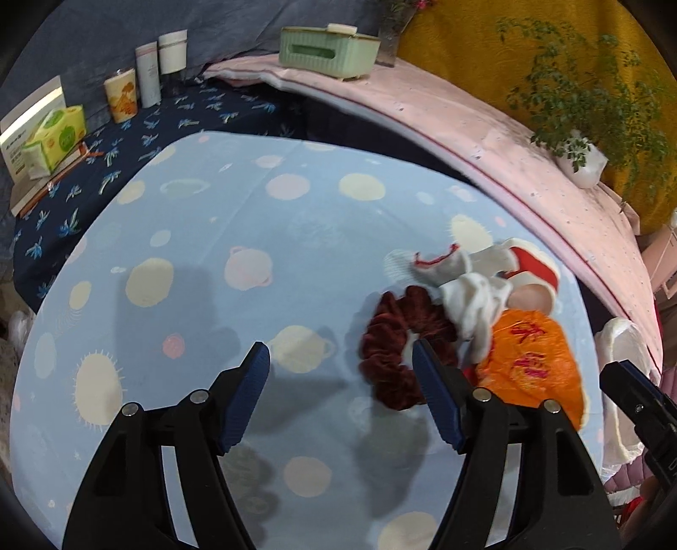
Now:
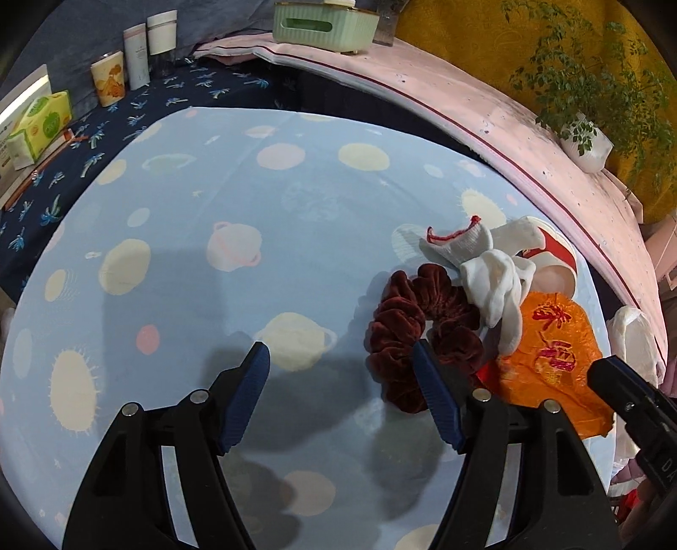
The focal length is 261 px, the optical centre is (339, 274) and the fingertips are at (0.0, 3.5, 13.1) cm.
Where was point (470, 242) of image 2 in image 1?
[450, 266]
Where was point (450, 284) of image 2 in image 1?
[431, 303]
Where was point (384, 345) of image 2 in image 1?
[372, 353]
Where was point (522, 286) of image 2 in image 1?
[496, 304]
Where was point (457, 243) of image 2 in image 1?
[440, 267]
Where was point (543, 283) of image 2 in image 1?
[523, 301]
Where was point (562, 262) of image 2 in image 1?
[540, 281]
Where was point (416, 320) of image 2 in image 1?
[401, 333]
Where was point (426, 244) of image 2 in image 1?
[414, 267]
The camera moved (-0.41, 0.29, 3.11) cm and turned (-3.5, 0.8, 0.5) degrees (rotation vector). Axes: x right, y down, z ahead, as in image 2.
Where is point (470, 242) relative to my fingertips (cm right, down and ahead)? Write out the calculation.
In image 1: (450, 266)
Lens distortion: too large to triangulate
Depth by eye ≈ 15.7 cm
Right of the camera ≈ 8.7 cm
Down from the camera ≈ -2.1 cm
From the fingertips = (right, down, depth) - fingertips = (8.7, -2.1, 15.7) - (0.0, 3.5, 13.1) = (8.7, -5.6, 2.6) cm
Between the fingers? no
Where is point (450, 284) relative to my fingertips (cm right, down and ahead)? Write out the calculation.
In image 1: (431, 303)
Lens distortion: too large to triangulate
Depth by eye ≈ 14.9 cm
Right of the camera ≈ 6.8 cm
Down from the camera ≈ 0.6 cm
From the fingertips = (right, down, depth) - fingertips = (6.8, 0.6, 14.9) - (0.0, 3.5, 13.1) = (6.8, -2.9, 1.8) cm
Between the fingers? no
